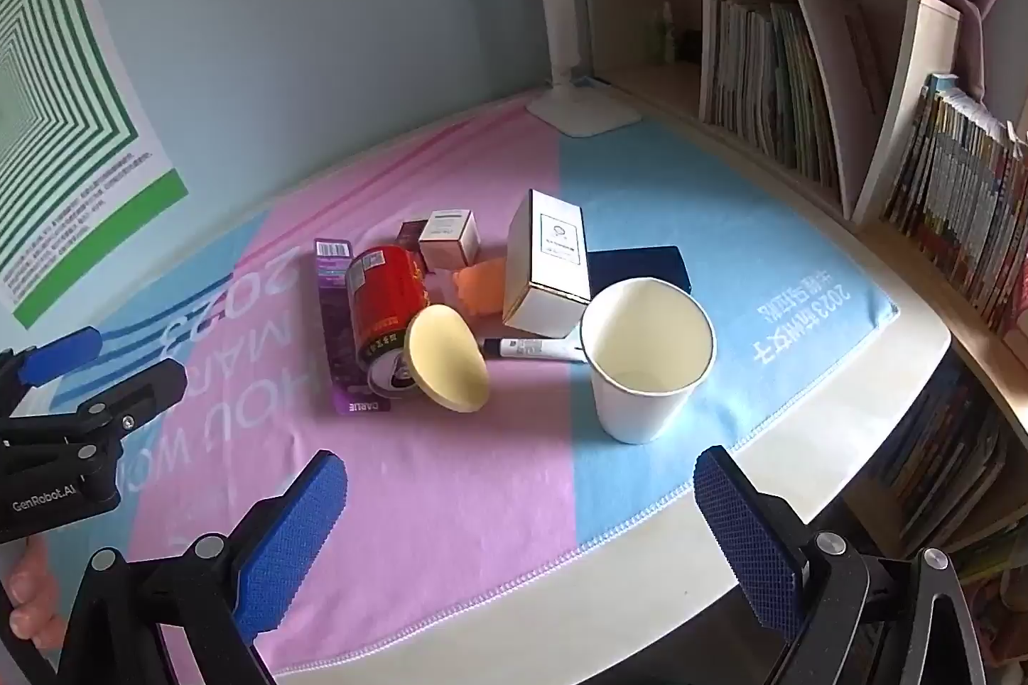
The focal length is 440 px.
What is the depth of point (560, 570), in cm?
23.1
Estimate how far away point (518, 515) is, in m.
0.254
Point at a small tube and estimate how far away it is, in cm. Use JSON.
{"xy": [555, 350], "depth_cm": 31.5}
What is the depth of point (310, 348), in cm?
36.5
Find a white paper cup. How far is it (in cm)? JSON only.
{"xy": [646, 334], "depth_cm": 25.5}
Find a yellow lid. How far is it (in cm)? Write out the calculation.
Location: (444, 356)
Edge pixels: (420, 311), (470, 411)
Size in pixels = √((470 − 420)² + (411 − 311)²) = 112 px
Real size ≈ 7.3 cm
Distance = focal length × real size / size in pixels = 440 × 7.3 / 112 = 28.7 cm
